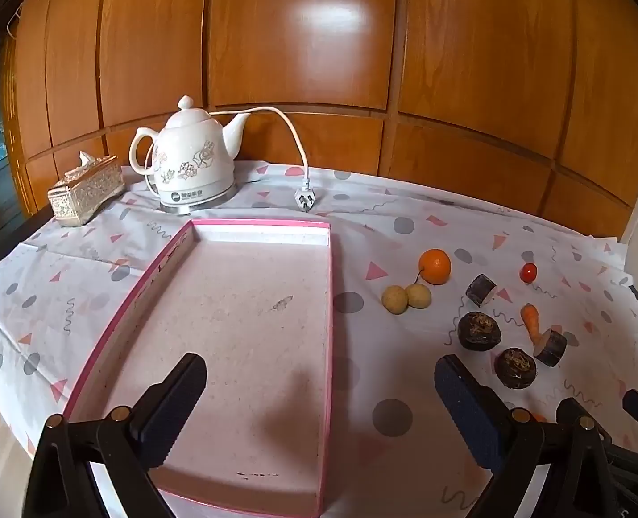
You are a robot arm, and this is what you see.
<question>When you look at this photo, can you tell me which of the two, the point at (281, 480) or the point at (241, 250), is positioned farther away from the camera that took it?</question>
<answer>The point at (241, 250) lies farther out.</answer>
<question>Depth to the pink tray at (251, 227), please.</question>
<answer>34.0 cm.</answer>
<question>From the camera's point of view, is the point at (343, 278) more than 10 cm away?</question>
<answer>yes</answer>
